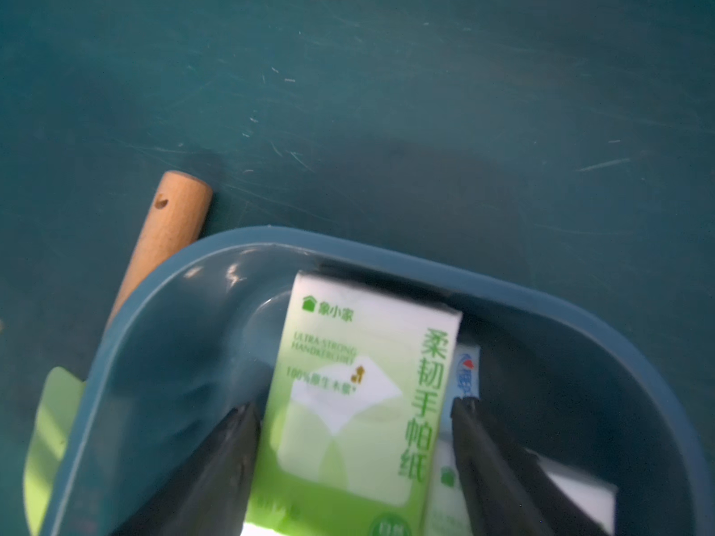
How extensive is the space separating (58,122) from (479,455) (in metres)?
0.252

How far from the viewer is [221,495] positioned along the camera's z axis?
7.4cm

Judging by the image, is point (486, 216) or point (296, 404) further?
point (486, 216)

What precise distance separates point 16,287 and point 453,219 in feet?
0.772

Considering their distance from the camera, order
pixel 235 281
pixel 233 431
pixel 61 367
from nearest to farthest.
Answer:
pixel 233 431, pixel 235 281, pixel 61 367

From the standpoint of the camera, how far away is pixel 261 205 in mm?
156

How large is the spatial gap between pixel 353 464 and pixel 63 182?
0.203 m

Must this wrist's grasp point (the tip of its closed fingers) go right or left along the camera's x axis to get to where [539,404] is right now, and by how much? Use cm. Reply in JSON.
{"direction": "right", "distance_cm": 7.8}

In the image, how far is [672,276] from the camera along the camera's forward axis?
14.7cm

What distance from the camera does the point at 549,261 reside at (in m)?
0.150

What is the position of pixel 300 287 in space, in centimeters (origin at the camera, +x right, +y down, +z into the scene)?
(-1.8, 0.5, 9.0)

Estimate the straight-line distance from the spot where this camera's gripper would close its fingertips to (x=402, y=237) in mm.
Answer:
89

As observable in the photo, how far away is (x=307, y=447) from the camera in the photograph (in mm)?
87

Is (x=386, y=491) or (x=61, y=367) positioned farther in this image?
(x=61, y=367)

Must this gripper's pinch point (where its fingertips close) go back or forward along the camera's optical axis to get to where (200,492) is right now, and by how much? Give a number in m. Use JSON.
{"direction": "back", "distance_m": 0.033}

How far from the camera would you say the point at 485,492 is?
80mm

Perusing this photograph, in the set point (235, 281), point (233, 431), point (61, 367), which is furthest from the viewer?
point (61, 367)

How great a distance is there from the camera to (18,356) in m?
0.152

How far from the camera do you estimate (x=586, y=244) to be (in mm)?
150

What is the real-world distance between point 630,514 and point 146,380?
0.160 meters

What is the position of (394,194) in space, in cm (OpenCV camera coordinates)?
(1.9, -3.6, 15.7)

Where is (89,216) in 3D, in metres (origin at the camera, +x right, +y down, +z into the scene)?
(-0.147, -0.026, 0.157)

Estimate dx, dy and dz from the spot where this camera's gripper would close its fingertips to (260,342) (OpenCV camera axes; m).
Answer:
(-0.046, -0.017, 0.043)

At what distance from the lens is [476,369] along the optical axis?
119 millimetres

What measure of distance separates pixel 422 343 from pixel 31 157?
9.09 inches

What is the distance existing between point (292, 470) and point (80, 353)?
0.468ft

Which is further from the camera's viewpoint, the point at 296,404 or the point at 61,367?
the point at 61,367
